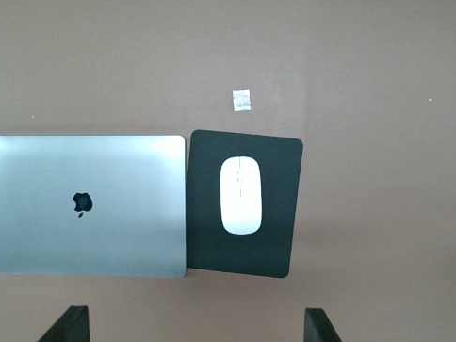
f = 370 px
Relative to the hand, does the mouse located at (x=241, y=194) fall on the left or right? Right.
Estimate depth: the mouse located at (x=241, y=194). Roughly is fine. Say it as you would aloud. Fifty-three centimetres.
